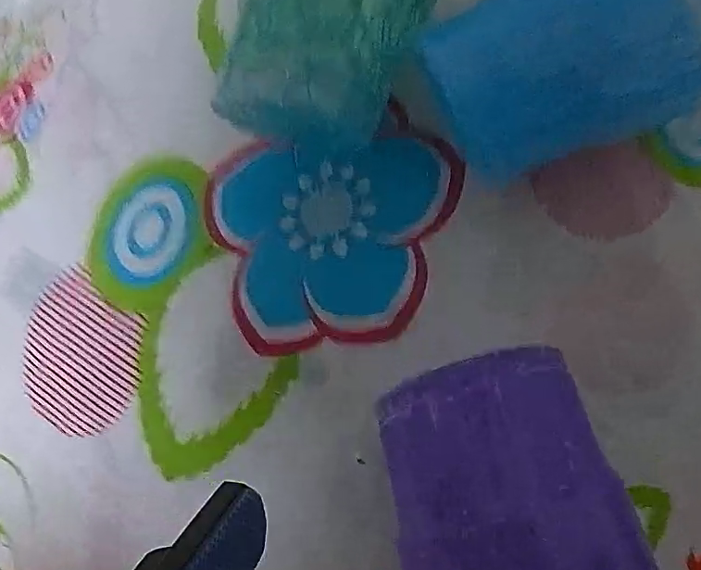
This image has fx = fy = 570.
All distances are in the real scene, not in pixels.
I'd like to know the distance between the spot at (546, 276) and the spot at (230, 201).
It's about 4.4 in.
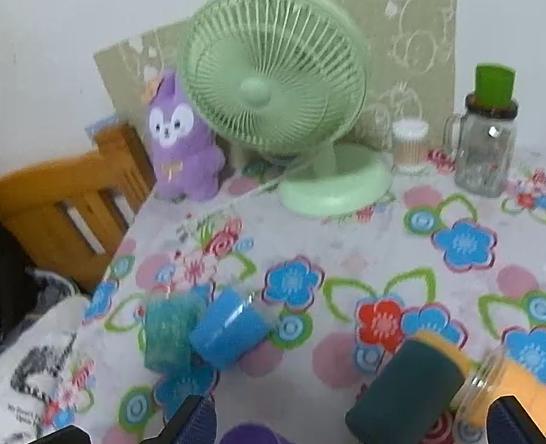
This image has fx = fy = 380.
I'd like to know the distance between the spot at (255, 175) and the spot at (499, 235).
It's about 16.1 in.
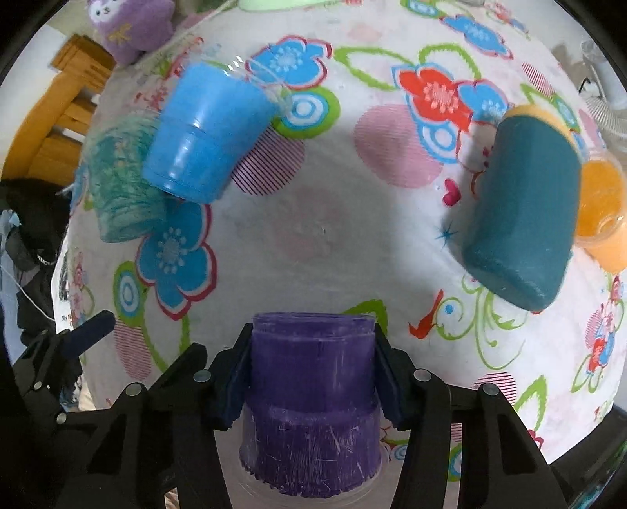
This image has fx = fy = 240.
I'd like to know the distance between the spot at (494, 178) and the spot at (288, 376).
It's about 5.2 in.
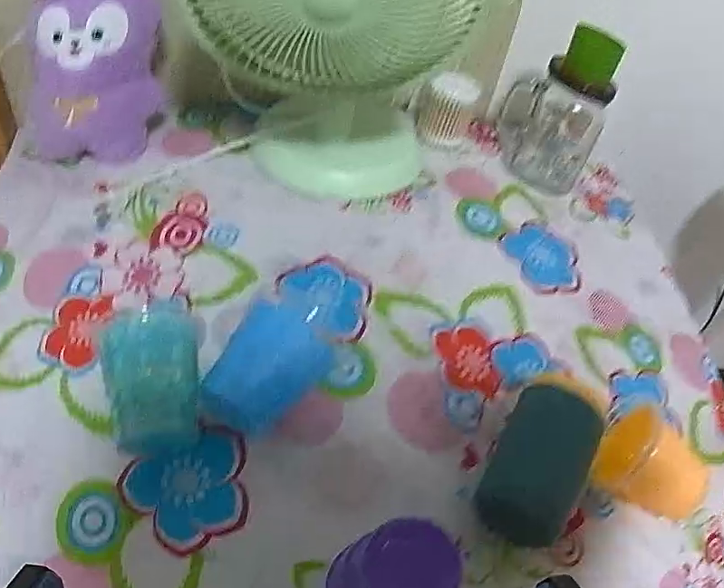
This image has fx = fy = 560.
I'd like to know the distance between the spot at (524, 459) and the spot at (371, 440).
It's about 4.2 in.
